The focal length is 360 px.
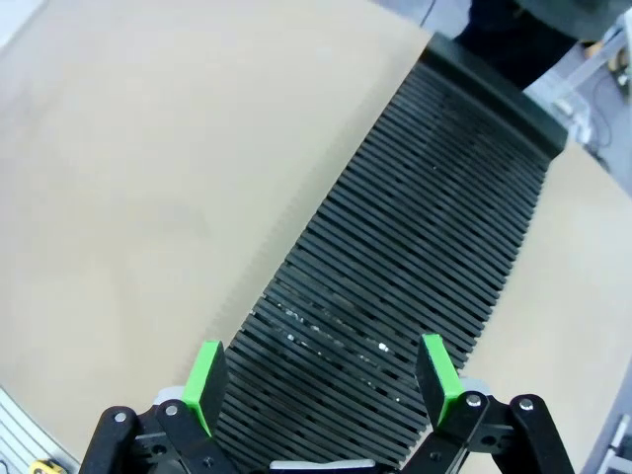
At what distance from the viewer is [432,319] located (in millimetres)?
279

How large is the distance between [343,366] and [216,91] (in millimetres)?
278

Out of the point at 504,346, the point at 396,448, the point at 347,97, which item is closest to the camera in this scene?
the point at 396,448

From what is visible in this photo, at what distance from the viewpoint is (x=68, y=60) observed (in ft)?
1.032

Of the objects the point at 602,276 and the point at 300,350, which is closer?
the point at 300,350

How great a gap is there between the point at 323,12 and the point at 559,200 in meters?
0.338

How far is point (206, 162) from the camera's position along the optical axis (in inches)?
12.01

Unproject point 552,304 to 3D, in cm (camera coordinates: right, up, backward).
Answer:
(23.8, -6.0, -30.3)

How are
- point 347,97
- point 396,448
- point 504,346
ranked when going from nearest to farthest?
point 396,448
point 504,346
point 347,97

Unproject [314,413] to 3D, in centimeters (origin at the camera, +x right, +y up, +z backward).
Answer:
(-0.2, -13.0, -25.7)

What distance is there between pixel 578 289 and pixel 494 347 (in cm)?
12.8

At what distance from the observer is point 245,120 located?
0.315m

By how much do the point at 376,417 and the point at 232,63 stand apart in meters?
0.356

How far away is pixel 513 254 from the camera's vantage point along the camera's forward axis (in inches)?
11.59

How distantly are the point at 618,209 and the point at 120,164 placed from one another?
569mm

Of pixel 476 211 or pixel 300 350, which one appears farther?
pixel 476 211

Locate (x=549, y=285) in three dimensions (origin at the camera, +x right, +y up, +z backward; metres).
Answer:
(0.235, -0.041, -0.306)

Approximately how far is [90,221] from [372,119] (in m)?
0.286

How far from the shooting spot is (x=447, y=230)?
28.9 cm

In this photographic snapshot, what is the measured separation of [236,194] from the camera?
0.302m

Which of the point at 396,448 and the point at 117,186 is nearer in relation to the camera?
the point at 396,448

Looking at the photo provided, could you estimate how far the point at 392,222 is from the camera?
28.8 centimetres

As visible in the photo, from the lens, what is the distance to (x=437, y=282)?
0.927 feet
